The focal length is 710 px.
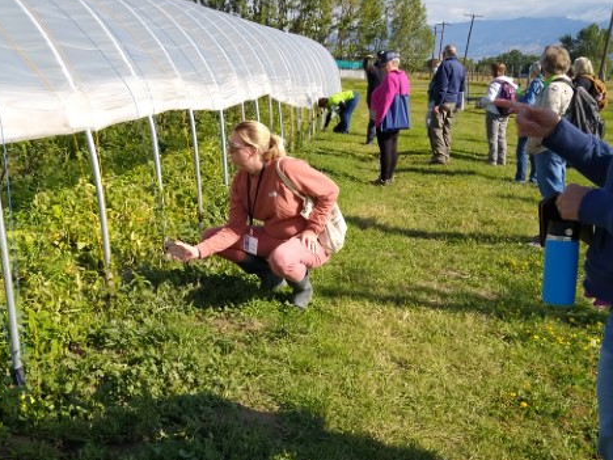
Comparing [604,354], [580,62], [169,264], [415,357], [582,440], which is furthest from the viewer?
[580,62]

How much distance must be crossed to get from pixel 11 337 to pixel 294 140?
11.0m

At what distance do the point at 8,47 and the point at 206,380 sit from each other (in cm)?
253

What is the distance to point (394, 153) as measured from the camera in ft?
33.5

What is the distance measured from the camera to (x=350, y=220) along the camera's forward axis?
7.97m

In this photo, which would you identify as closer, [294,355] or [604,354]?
[604,354]

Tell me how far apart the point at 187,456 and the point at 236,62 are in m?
8.78

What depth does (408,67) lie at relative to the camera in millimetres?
72625

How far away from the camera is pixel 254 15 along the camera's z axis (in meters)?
61.9

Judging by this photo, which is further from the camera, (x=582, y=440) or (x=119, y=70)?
(x=119, y=70)

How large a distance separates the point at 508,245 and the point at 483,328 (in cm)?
241

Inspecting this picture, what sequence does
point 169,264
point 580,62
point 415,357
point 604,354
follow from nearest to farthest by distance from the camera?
point 604,354, point 415,357, point 169,264, point 580,62

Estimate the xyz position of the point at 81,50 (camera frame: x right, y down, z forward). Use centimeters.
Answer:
(-183, -147, 556)

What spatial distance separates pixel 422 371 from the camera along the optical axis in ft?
14.5

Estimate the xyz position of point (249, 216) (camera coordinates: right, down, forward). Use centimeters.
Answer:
(-42, -10, 518)

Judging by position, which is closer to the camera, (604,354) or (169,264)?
(604,354)

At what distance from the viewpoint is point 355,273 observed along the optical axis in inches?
242

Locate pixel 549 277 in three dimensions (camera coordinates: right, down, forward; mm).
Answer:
(822, 160, 2605)

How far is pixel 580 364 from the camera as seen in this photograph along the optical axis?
185 inches

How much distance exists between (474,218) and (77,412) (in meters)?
6.10

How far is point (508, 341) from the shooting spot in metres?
5.06

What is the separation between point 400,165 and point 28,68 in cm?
845

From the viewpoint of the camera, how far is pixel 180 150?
10060 mm
